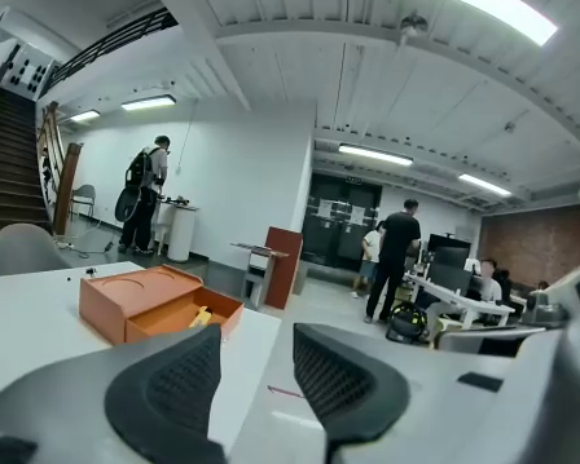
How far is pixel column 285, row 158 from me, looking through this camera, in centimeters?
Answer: 267.9 cm, roughly.
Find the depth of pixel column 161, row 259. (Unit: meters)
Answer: 2.222 m from the camera.
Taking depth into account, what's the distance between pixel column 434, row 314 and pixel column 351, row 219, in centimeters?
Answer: Straight line: 311.0 cm.
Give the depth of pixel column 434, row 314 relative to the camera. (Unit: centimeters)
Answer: Around 233.8 cm.
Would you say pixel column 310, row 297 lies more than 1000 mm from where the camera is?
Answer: yes
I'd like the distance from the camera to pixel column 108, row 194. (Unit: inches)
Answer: I'd estimate 117.8 in.
